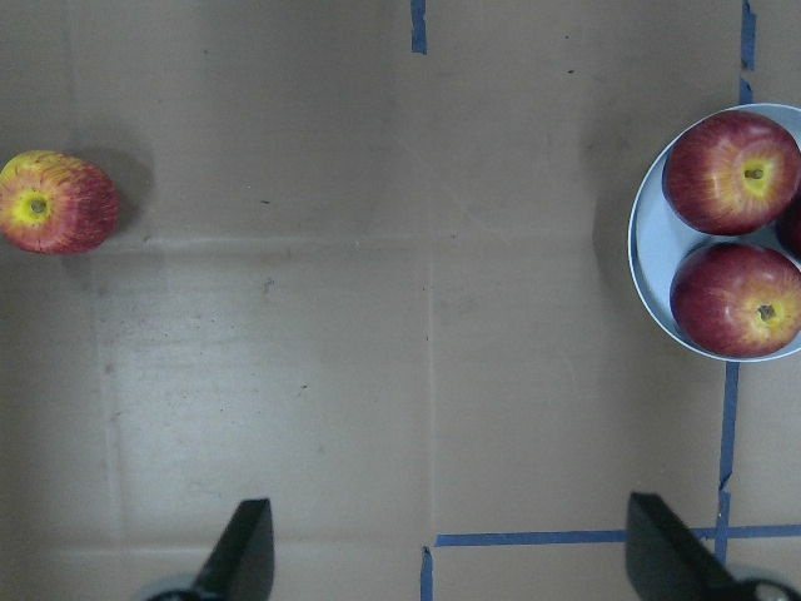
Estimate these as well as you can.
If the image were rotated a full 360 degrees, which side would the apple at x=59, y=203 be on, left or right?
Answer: Left
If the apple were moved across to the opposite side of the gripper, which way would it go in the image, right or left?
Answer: Right
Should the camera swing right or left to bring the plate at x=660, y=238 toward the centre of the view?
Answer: Right
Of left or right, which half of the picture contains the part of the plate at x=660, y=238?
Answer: Right
